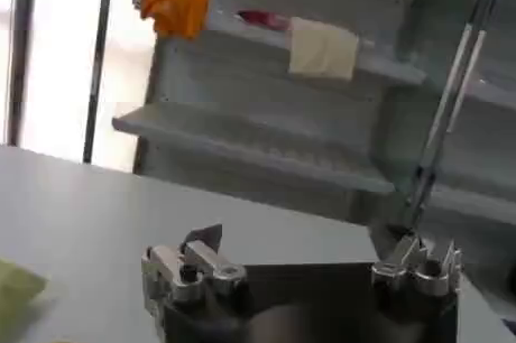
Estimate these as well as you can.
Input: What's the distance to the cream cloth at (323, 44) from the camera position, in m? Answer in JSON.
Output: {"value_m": 1.094}
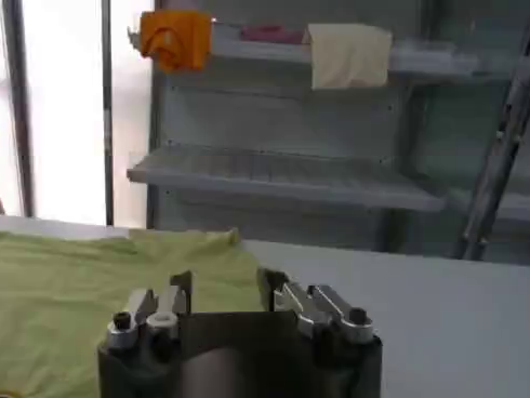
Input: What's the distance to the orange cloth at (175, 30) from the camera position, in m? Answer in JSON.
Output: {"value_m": 0.907}
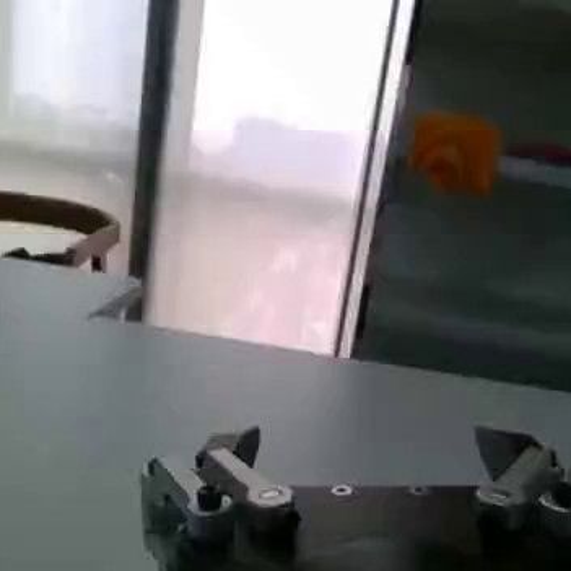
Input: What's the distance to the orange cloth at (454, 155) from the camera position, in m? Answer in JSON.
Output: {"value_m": 1.104}
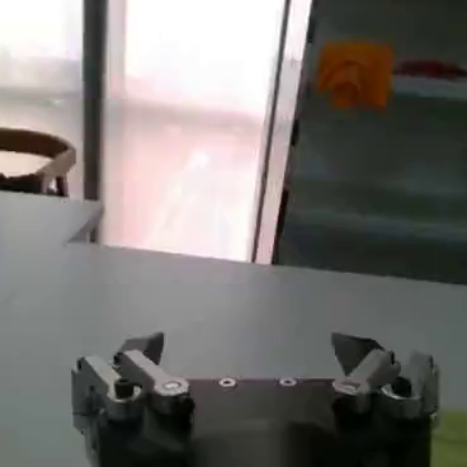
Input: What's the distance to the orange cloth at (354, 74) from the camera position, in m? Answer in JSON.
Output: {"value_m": 0.999}
